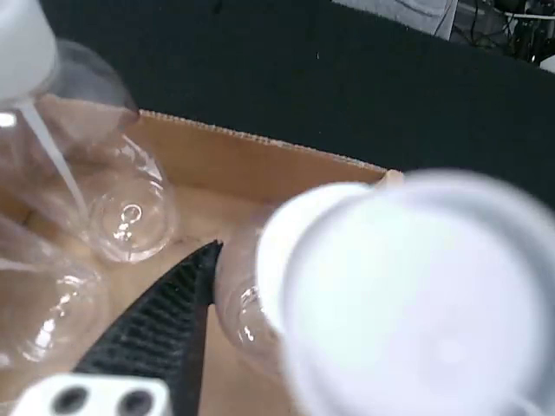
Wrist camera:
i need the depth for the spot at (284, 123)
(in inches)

About 8.1in.

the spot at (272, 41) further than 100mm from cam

Yes.

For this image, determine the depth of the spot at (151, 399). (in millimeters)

About 77mm.

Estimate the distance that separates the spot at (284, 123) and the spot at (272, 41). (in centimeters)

About 5.6cm.

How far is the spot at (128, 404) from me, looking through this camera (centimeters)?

About 7.8cm.

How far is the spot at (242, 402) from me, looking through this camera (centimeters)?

About 15.5cm.

